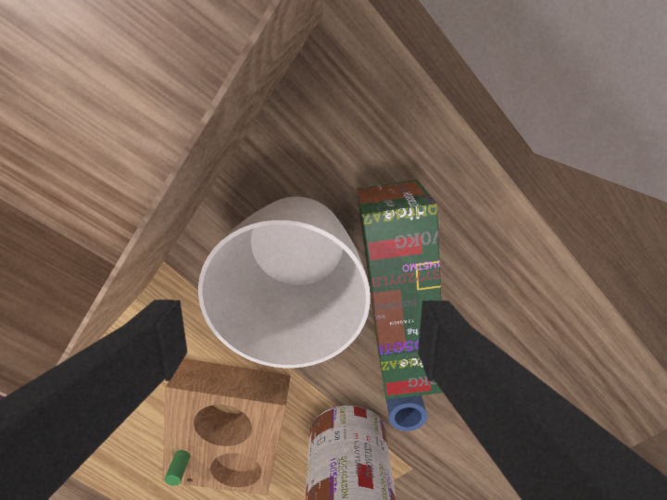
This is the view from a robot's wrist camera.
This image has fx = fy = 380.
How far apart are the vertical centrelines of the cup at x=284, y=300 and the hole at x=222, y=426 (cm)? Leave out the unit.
16.9
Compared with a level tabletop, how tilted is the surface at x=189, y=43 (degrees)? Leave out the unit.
0
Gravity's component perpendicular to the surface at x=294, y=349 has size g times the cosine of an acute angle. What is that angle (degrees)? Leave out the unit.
85
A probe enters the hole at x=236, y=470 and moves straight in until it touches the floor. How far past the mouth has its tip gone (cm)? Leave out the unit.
1.6
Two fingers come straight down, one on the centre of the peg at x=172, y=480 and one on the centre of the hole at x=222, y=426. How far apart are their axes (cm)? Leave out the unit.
5.4
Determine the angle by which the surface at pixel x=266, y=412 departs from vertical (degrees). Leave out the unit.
90
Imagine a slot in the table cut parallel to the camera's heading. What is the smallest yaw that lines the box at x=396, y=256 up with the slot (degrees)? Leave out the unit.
9
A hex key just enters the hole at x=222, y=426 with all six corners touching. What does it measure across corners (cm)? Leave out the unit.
4.9
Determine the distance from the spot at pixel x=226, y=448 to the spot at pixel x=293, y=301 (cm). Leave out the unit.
15.9
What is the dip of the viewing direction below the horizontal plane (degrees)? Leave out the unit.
66
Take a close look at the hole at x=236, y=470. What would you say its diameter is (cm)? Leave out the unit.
4.6
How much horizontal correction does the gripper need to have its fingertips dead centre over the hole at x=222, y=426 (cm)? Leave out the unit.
20.8
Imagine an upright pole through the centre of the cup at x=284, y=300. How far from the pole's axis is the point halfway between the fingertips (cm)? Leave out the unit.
3.9
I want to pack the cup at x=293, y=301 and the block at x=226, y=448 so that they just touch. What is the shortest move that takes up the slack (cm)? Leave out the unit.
8.9
